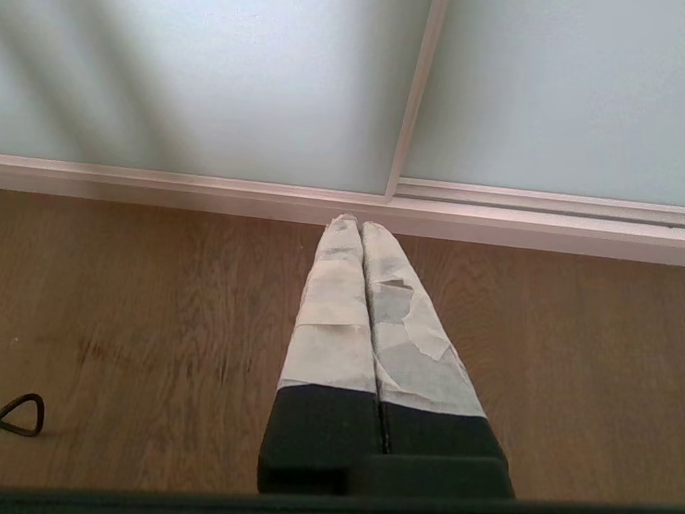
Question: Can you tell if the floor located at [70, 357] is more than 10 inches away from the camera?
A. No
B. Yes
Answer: B

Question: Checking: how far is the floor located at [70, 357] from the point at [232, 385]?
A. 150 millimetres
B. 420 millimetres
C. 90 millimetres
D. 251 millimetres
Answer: D

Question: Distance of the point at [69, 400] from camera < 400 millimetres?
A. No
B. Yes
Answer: A

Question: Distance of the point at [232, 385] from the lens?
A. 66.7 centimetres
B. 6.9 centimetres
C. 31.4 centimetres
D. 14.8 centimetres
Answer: A

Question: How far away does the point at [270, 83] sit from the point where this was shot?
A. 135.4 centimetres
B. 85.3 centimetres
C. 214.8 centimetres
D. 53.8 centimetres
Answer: D

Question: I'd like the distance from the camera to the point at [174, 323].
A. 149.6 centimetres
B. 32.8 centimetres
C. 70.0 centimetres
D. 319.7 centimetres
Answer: C

